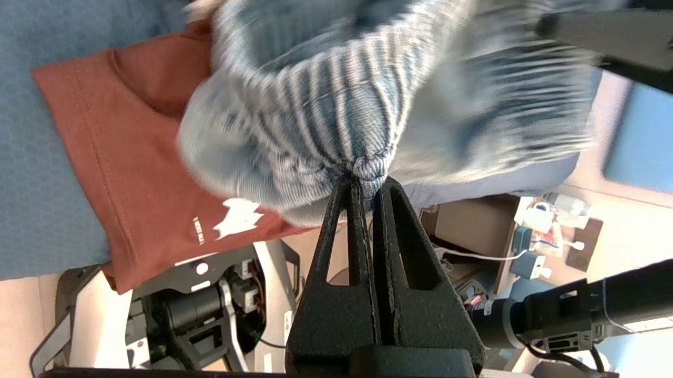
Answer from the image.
From the viewpoint, the spot at pixel x=615, y=212 is farther than the spot at pixel x=498, y=329 by approximately 0.94 meters.
Of the pair the spot at pixel x=509, y=248 and the spot at pixel x=172, y=112, the one farther out is the spot at pixel x=509, y=248.
From where the picture was taken, the spot at pixel x=476, y=232 is about 1.54 meters away.
The distance from the camera to the spot at pixel x=497, y=206 is 1.50 meters.
The depth at the spot at pixel x=638, y=143 is 1.42 meters.
